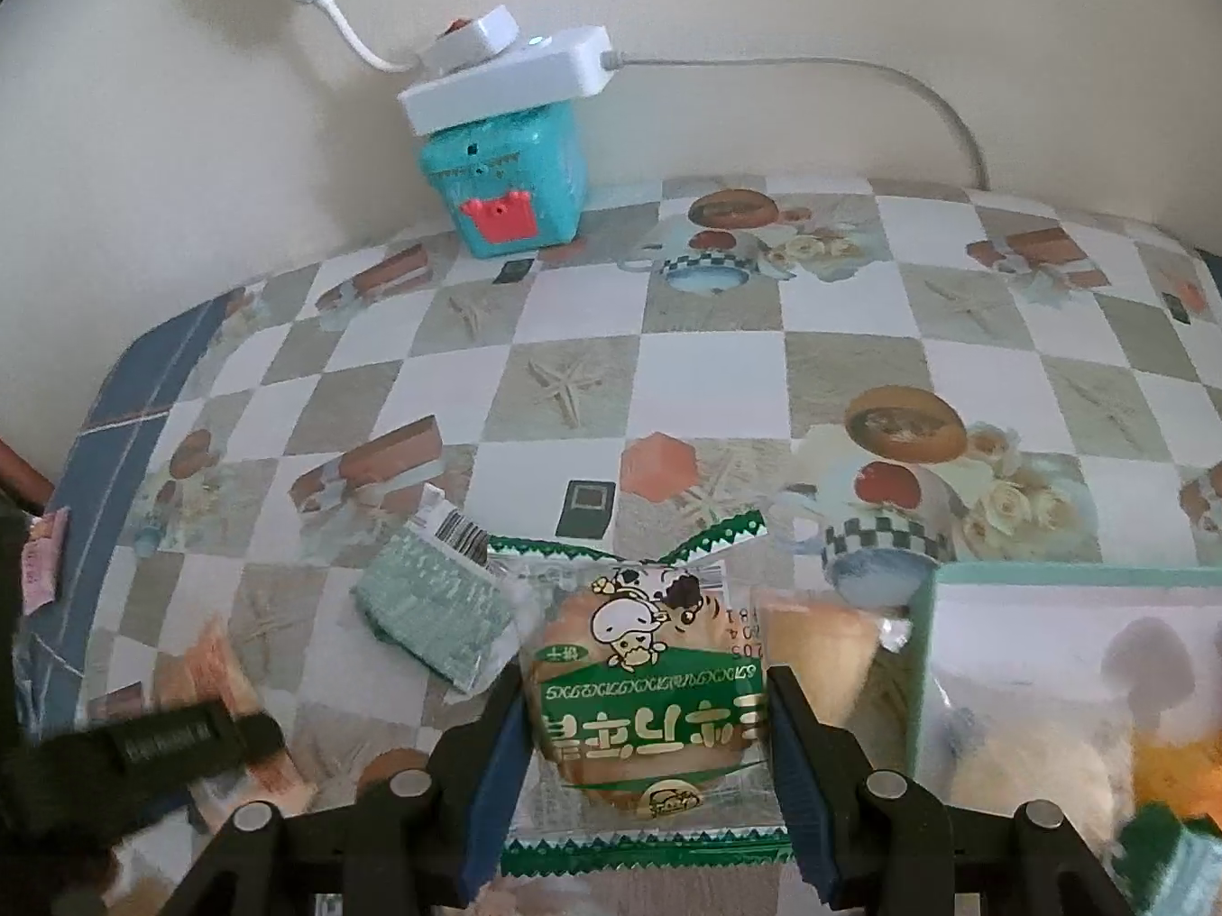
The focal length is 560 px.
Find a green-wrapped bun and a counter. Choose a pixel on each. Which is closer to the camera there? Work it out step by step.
Green-wrapped bun: pixel (646, 709), depth ≈ 10.3 cm
Counter: pixel (704, 402), depth ≈ 22.8 cm
Depths: 10.3 < 22.8
Answer: green-wrapped bun
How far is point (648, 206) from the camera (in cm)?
30.4
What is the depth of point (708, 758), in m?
0.102
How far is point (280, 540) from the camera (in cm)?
23.9
